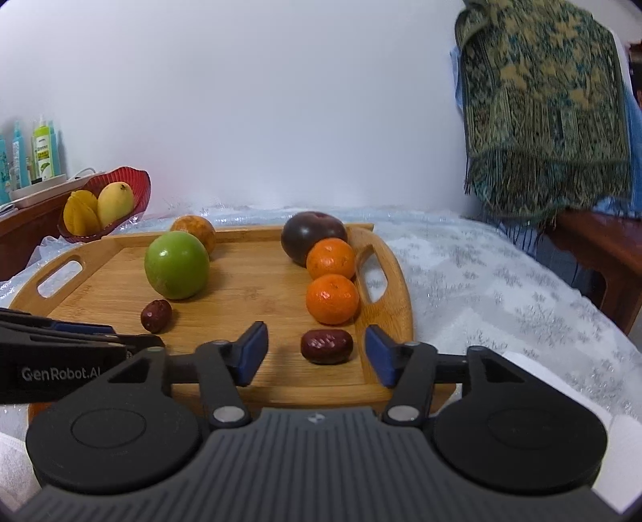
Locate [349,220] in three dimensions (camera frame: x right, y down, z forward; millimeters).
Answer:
(51, -58, 479)

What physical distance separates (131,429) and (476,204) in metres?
0.790

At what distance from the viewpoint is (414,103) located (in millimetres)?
595

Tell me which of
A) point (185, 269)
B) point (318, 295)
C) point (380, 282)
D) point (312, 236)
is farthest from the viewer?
point (312, 236)

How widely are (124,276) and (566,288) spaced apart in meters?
0.513

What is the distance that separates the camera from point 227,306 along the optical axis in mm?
231

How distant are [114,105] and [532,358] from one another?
0.949m

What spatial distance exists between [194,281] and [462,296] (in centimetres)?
23.3

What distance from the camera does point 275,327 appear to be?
0.678 ft

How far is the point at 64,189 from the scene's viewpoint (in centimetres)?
48.2

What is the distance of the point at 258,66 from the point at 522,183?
0.631 m

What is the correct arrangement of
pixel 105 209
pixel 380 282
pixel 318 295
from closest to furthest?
pixel 318 295
pixel 380 282
pixel 105 209

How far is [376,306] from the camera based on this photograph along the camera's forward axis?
0.201 meters

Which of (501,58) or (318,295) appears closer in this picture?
(318,295)

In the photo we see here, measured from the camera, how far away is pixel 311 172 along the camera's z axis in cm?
66.6

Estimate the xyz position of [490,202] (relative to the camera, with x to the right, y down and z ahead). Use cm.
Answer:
(32.8, -10.2, 49.7)

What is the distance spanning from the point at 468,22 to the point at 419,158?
37.4 centimetres

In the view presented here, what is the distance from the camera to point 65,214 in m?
0.380

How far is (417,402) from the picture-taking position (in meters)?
0.062

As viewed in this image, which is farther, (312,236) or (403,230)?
(403,230)

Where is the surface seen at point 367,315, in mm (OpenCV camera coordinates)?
(34, 41, 201)

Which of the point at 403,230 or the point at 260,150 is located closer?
the point at 403,230

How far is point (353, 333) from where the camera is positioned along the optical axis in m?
0.199
